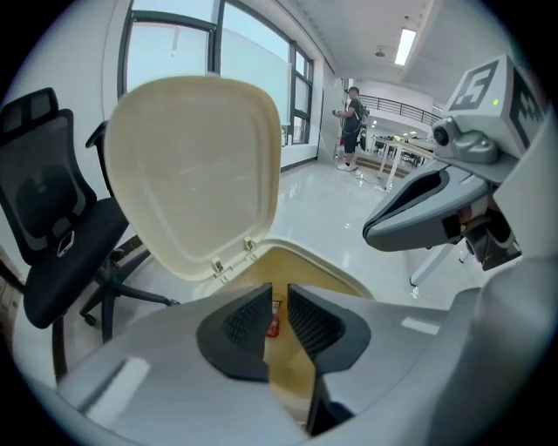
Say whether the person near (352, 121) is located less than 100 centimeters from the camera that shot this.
nope
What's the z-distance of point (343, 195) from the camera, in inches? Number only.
56.5
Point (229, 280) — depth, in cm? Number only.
20.2
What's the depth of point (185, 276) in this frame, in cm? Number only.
14.8
